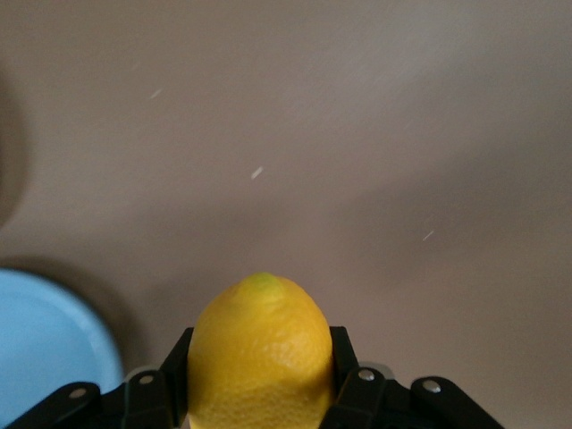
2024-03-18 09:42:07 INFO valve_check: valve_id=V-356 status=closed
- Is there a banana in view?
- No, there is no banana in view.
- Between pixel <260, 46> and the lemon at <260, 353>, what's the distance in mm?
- 240 millimeters
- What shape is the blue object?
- The visible part of it has a rounded, circular edge.
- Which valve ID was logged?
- V-356
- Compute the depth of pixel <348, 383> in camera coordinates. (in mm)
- 109 millimeters
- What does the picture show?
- A black gripper holds a yellow lemon above a plain brownish-grey surface, with part of a light blue round object at the left.
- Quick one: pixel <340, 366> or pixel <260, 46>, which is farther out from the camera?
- pixel <260, 46>
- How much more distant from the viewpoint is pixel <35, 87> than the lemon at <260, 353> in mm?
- 152 millimeters
